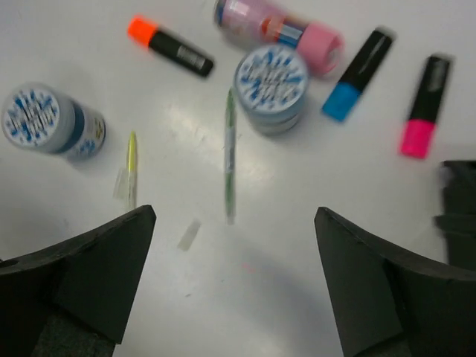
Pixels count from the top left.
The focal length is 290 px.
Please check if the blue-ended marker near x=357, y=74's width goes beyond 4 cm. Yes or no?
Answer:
no
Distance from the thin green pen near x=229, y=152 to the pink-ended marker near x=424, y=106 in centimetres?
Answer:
about 19.9 cm
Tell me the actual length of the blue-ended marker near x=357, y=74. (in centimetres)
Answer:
about 10.5 cm
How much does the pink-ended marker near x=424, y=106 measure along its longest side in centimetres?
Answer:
about 10.6 cm
